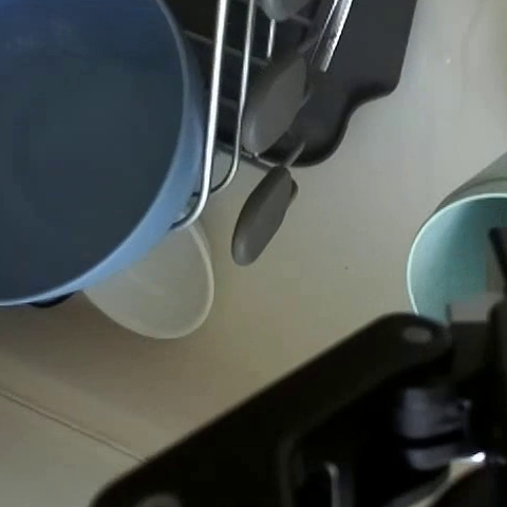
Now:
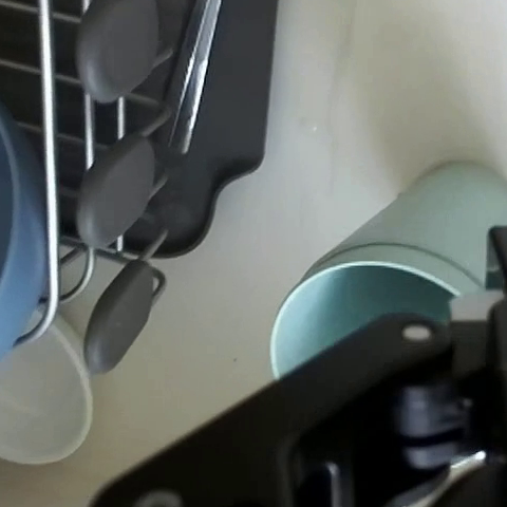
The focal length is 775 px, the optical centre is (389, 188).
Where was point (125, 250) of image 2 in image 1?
[262, 157]
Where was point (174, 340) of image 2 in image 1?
[291, 243]
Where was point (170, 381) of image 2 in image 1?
[283, 280]
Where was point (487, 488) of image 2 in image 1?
on the gripper
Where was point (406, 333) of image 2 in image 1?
on the gripper
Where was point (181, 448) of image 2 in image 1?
on the gripper
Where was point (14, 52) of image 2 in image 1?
out of view
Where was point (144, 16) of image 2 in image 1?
out of view
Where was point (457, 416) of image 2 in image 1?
on the gripper
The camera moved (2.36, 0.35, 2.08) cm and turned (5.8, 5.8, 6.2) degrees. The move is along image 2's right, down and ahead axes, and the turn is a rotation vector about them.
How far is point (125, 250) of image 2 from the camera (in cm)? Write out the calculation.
Match in image 1: (262, 157)
Lens distortion: small
With the camera's turn undone = (262, 157) rotated by (-5.8, -5.8, -6.2) degrees = (181, 254)
Parallax in x = 181 − 125 = 56 px
Pixels from centre = 181 − 389 = -208 px
Depth = (focal length × move right − pixels from centre × move ahead) / parallax = (775 × 2.36 − (-208) × 2.08) / 56 = (1829 − (-432.64)) / 56 = 2261.64 / 56 = 40.4 cm
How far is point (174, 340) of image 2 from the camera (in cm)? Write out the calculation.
Match in image 1: (291, 243)
Lens distortion: small
With the camera's turn undone = (291, 243) rotated by (-5.8, -5.8, -6.2) degrees = (219, 339)
Parallax in x = 219 − 174 = 45 px
Pixels from centre = 219 − 389 = -170 px
Depth = (focal length × move right − pixels from centre × move ahead) / parallax = (775 × 2.36 − (-170) × 2.08) / 45 = (1829 − (-353.6)) / 45 = 2182.6 / 45 = 48.5 cm
